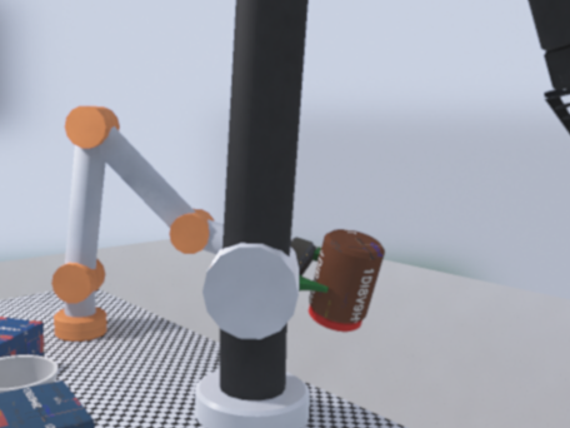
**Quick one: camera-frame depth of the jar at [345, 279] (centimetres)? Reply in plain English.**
The range from the camera to the jar at [345, 279] is 87.6 cm.

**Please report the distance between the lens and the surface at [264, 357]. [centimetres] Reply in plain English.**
The estimated depth of the surface at [264, 357] from the camera is 67.3 cm.

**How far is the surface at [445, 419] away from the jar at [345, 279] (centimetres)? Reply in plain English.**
From the surface at [445, 419] to the jar at [345, 279] it is 206.9 cm.

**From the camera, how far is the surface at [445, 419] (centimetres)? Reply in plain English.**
The depth of the surface at [445, 419] is 270.0 cm.

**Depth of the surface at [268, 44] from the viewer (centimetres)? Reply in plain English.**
In this image, the depth of the surface at [268, 44] is roughly 62.1 cm.

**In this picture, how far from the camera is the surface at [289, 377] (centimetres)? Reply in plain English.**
The surface at [289, 377] lies at roughly 74.5 cm from the camera.

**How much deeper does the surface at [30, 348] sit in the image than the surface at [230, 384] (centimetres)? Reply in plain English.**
The difference in camera distance, the surface at [30, 348] minus the surface at [230, 384], is 11.2 cm.

